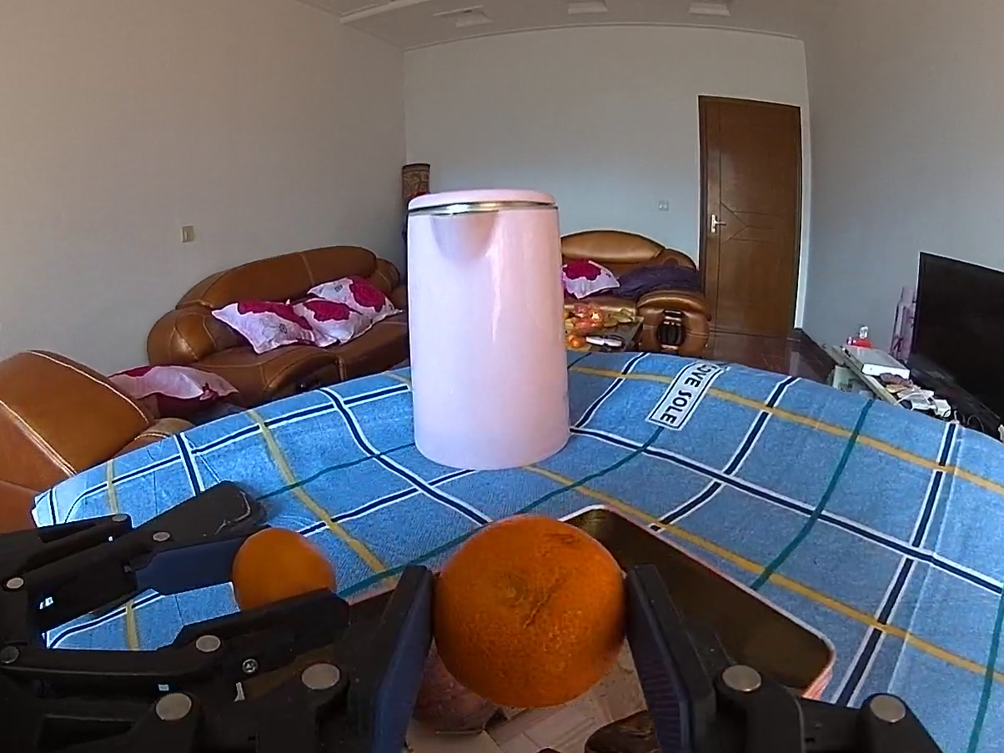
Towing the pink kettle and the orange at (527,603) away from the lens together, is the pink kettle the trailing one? no
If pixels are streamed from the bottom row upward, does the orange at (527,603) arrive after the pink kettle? no
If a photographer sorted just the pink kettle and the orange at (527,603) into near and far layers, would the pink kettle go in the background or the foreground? the background
